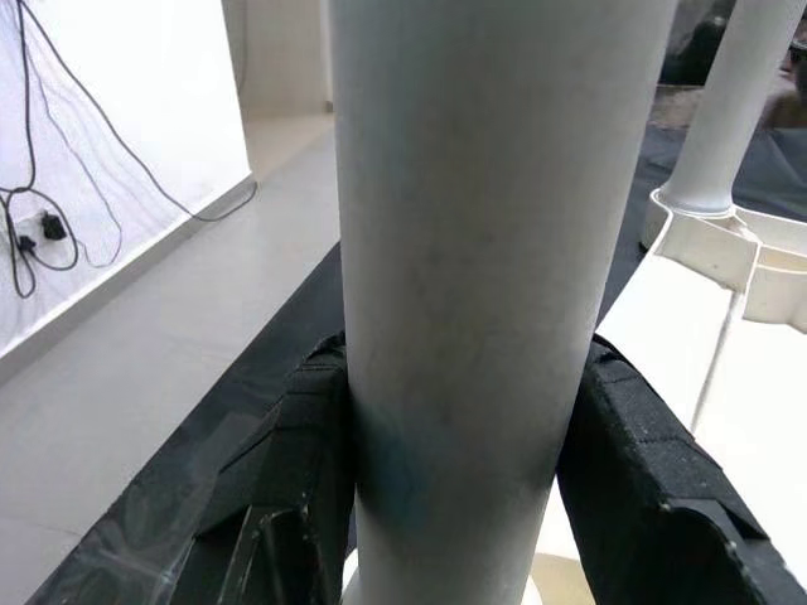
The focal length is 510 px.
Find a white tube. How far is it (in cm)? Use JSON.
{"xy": [752, 51], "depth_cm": 34.0}
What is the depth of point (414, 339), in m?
0.063
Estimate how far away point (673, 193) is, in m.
0.376
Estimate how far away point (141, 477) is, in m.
0.199
